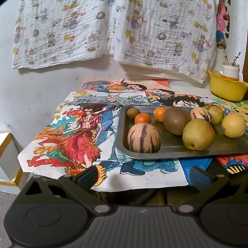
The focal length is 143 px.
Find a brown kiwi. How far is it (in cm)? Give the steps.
Position in the image: (175, 120)
Endpoints: (168, 131), (182, 108)
Span in pixels = sqrt((182 - 168)^2 + (131 - 108)^2) = 27 px
True span ≈ 5.2 cm
Depth = focal length * true span / span in pixels = 143 * 5.2 / 27 = 27.5 cm
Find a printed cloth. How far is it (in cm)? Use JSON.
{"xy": [113, 31], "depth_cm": 43.6}
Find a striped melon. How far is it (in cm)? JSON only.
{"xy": [144, 138], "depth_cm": 20.0}
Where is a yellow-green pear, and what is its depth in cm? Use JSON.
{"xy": [198, 134], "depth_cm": 20.5}
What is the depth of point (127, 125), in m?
0.288
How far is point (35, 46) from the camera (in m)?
0.406
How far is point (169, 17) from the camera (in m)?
0.441
